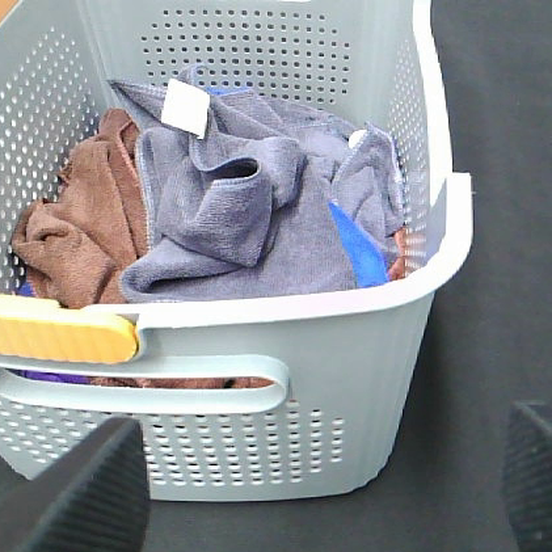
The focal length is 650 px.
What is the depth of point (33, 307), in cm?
22.0
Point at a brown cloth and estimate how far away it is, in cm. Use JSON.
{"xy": [79, 215], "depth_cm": 42.7}
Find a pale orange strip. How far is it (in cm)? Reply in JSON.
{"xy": [20, 335], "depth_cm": 22.2}
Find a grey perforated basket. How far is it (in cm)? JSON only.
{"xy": [228, 446], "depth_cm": 30.7}
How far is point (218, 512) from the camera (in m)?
0.37
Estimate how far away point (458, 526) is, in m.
0.36
